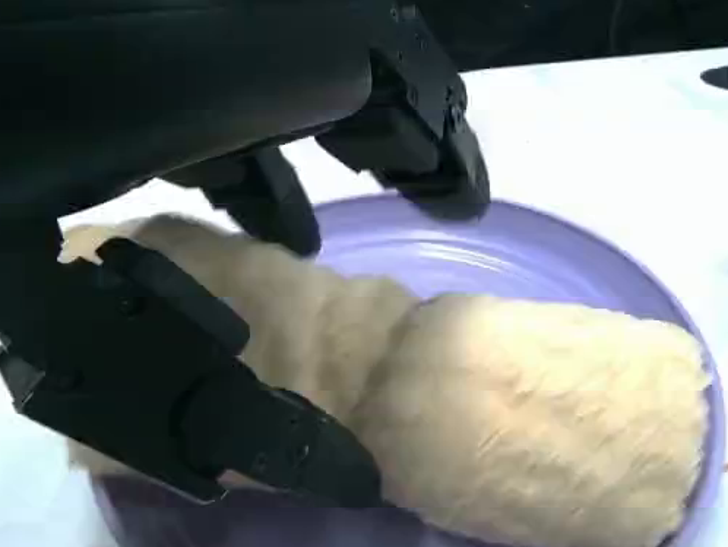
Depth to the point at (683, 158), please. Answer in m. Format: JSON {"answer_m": 0.327}
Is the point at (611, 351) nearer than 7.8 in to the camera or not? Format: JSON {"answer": true}
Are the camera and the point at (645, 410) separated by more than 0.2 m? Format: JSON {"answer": false}
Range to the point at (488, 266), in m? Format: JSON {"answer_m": 0.243}
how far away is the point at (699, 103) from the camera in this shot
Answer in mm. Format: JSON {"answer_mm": 389}
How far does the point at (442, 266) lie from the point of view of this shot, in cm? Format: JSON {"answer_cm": 24.9}
